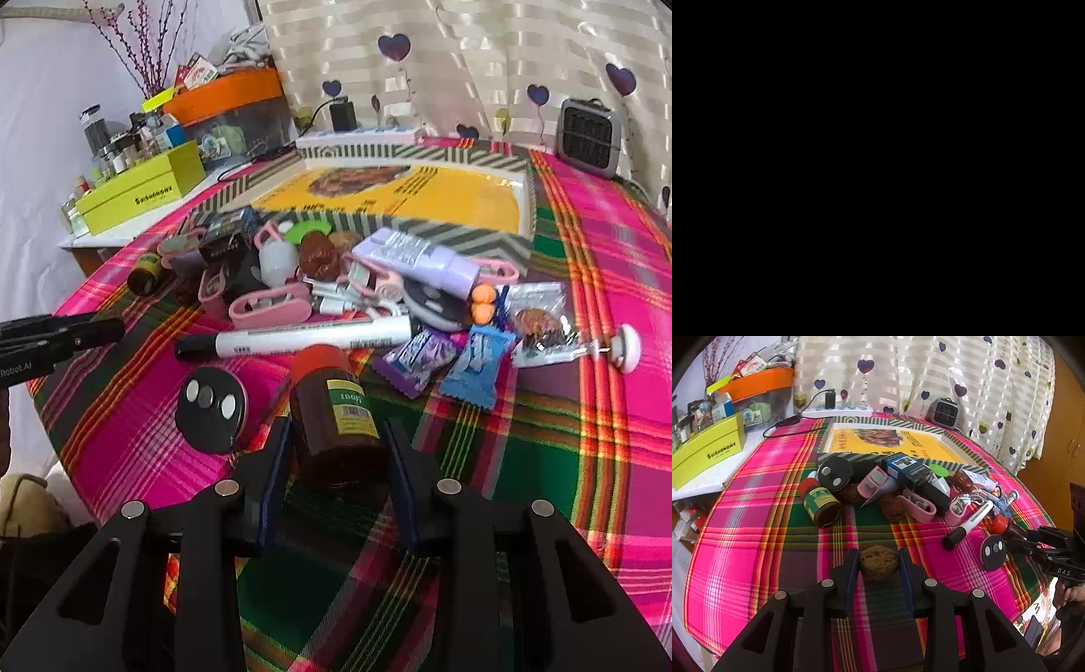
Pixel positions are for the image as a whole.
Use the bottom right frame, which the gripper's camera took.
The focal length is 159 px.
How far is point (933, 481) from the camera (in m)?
0.200
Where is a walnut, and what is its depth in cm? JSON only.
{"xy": [878, 565], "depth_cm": 10.2}
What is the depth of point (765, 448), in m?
0.273
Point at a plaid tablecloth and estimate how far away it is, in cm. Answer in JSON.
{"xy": [749, 543], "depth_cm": 12.7}
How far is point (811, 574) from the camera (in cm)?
12.1
